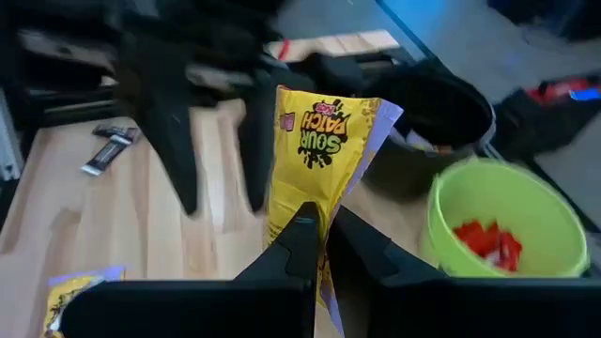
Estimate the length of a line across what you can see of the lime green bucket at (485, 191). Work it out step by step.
Real size ≈ 15.4 cm
Opposite edges: (427, 217), (577, 217)
Size in the image = 577 - 427 = 150 px
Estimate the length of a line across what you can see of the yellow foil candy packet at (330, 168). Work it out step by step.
Real size ≈ 4.8 cm
Opposite edges: (321, 248), (340, 97)
Size in the image = sqrt((340 - 321)^2 + (248 - 97)^2) = 152 px
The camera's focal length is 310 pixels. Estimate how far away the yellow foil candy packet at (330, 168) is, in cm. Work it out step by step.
Distance = focal length * real size / size in the image = 310 * 4.8 / 152 = 9.8 cm
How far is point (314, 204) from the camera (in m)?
0.102
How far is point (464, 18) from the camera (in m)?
2.820
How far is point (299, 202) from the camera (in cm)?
10.9
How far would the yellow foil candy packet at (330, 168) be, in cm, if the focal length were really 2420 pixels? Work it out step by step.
Distance = focal length * real size / size in the image = 2420 * 4.8 / 152 = 76.4 cm
